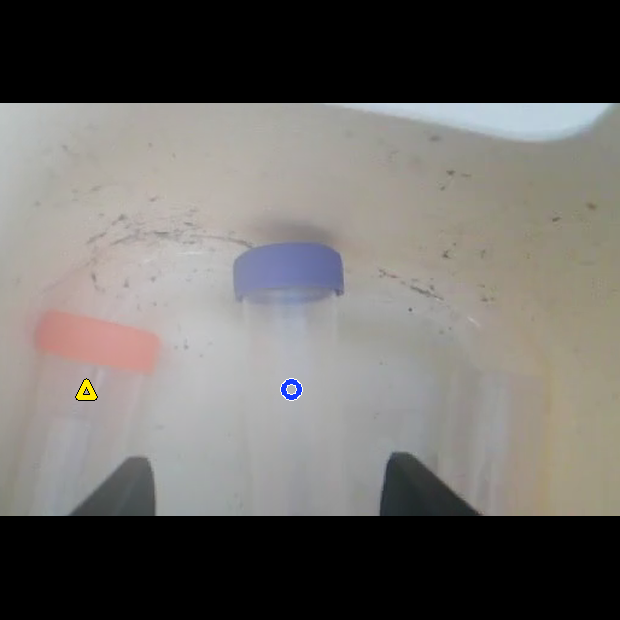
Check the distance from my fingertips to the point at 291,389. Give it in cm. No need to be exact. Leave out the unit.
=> 7
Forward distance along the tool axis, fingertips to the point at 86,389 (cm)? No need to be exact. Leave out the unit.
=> 7
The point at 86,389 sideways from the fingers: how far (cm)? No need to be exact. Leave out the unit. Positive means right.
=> -6
